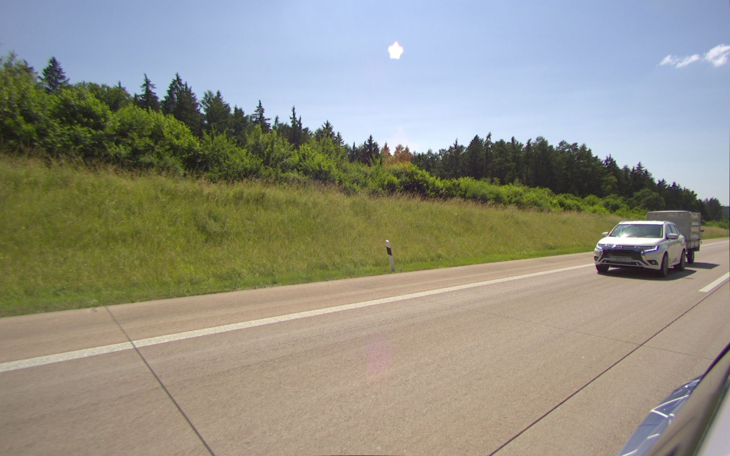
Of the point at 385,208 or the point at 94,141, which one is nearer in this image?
the point at 94,141

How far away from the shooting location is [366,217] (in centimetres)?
1891

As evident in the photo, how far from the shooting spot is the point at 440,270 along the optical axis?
12.2 m

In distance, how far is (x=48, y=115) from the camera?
52.3 ft

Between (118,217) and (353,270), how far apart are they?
24.2ft

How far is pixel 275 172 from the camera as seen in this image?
21.8m

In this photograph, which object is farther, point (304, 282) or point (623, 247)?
point (623, 247)

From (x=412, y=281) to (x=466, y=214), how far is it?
15.9 m

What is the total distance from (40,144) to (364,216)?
1357 cm

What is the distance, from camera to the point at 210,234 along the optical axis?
13.0 meters

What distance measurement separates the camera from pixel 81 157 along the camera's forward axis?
50.8 ft

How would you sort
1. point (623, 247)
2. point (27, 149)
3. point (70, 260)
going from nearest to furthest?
point (70, 260)
point (623, 247)
point (27, 149)

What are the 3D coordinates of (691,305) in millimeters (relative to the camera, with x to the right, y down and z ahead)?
(6122, 1461, 6971)

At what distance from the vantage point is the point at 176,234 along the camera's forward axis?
12459 millimetres

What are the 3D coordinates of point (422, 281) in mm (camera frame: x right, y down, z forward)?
(1632, 1446, 9863)

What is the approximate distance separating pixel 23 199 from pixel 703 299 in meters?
17.2

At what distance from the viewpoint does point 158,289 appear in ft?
26.7

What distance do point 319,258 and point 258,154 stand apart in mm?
11073

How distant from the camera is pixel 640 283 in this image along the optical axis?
955 cm

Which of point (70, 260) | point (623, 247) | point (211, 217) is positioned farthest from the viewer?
point (211, 217)

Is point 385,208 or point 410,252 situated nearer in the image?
point 410,252

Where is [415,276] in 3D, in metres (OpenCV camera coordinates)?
(1.56, 1.44, 10.65)

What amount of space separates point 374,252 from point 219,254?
6028mm
